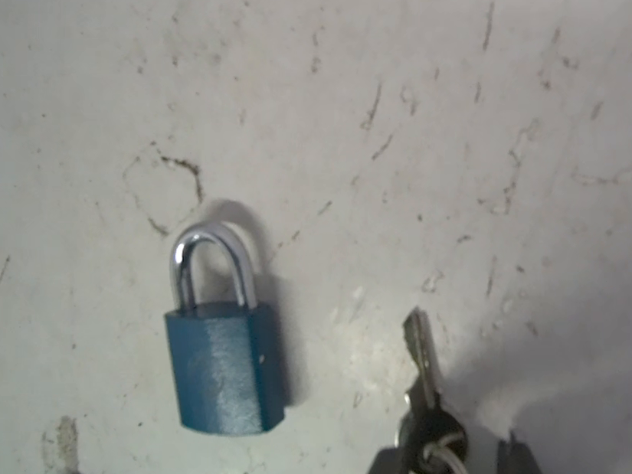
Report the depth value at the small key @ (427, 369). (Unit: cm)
10.2 cm
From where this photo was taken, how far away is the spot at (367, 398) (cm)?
11.3 cm
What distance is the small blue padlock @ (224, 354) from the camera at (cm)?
12.0 cm
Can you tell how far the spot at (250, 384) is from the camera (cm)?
11.8 cm
